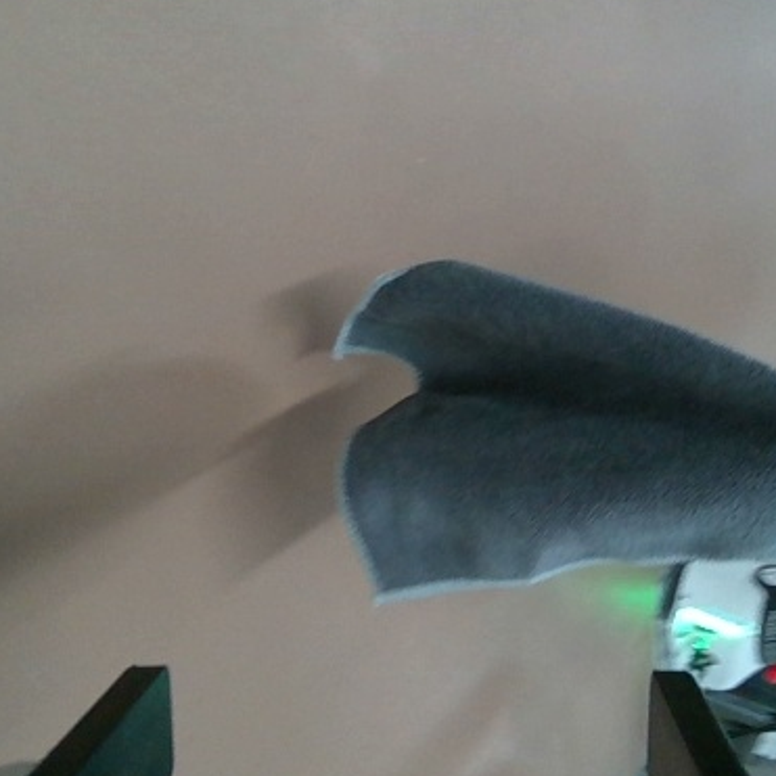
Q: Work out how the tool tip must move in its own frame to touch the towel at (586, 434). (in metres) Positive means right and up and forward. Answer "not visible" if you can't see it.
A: [+0.067, +0.017, +0.223]
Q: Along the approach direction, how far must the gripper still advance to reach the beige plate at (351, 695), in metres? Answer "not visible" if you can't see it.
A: not visible
